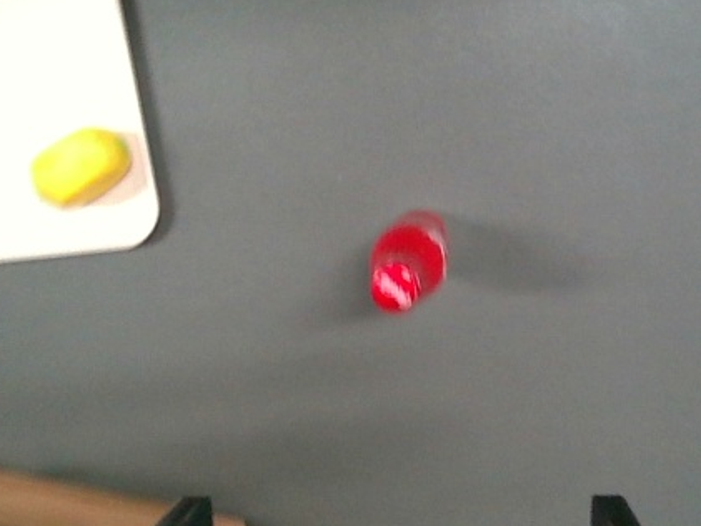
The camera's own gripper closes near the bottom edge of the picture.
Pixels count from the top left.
Hey, is the bottle at pixel x=407, y=263 within 50 cm of your fingertips right now?
Answer: yes
